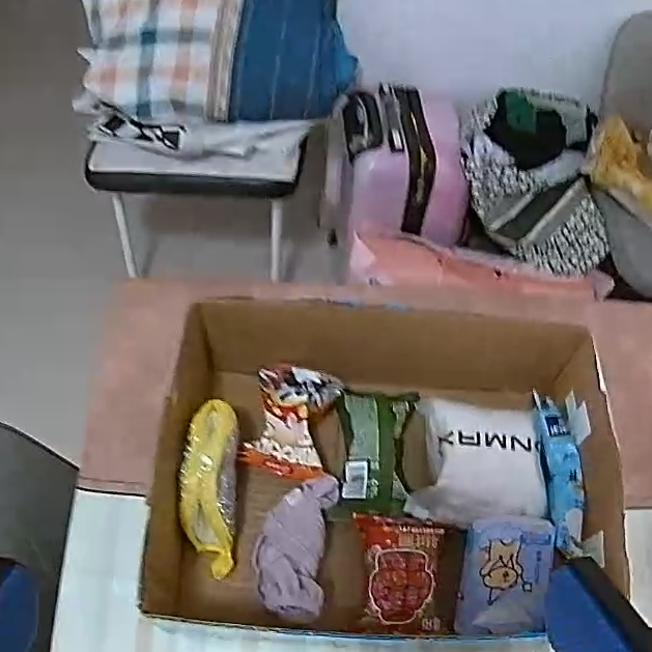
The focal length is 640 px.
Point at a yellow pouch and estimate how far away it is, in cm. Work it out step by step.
Pixel: (208, 482)
Opposite edges: (205, 556), (210, 399)
Apparent span = √((210 - 205)² + (556 - 399)²) = 157 px
Real span ≈ 12.5 cm
Depth = focal length · real span / apparent span = 640 · 12.5 / 157 = 51.0 cm
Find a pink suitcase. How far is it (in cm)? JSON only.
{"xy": [403, 171], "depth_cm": 109.0}
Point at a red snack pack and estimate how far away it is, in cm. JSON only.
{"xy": [398, 572], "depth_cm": 45.8}
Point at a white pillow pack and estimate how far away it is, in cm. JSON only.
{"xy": [483, 469], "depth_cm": 47.3}
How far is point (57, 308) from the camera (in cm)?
150.4
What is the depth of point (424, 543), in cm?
46.8
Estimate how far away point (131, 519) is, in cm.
51.7
